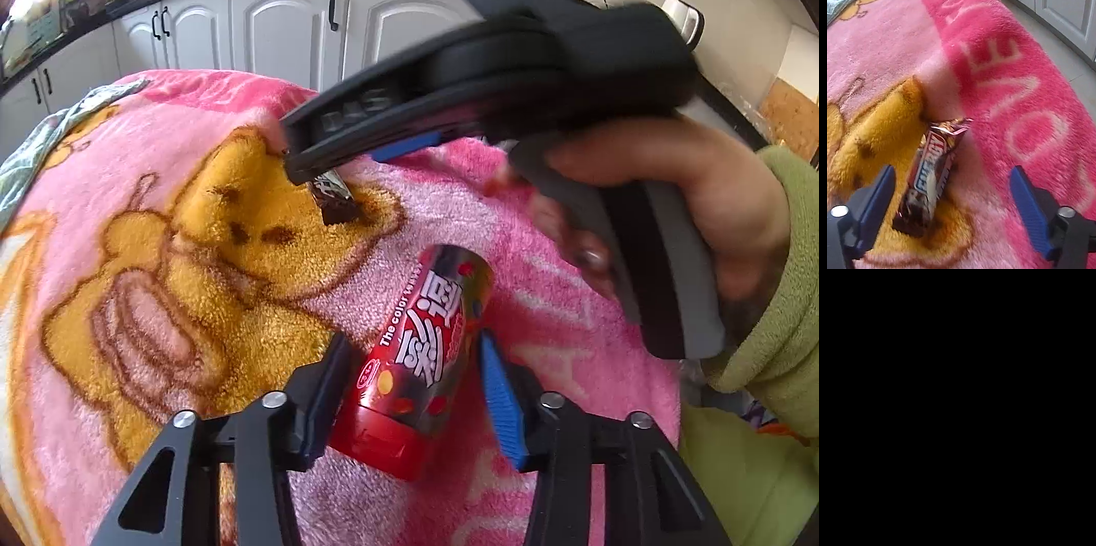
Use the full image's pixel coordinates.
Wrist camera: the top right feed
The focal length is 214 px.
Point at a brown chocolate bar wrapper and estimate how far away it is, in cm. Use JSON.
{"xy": [933, 176], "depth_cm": 12.7}
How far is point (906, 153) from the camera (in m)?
0.150
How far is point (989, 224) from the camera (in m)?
0.111
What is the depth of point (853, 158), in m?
0.147
